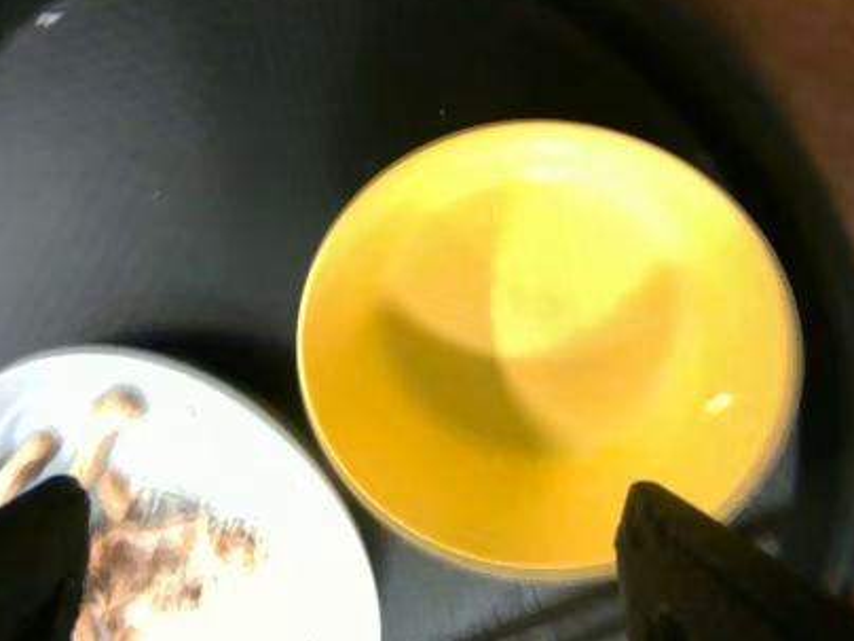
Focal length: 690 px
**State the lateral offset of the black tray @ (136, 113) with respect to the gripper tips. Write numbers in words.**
seventy-four millimetres to the left

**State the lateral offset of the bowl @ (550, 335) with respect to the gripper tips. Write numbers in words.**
sixty-two millimetres to the right

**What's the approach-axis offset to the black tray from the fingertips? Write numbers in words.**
one hundred sixty-three millimetres

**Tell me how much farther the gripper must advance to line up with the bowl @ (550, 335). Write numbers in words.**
one hundred fourteen millimetres

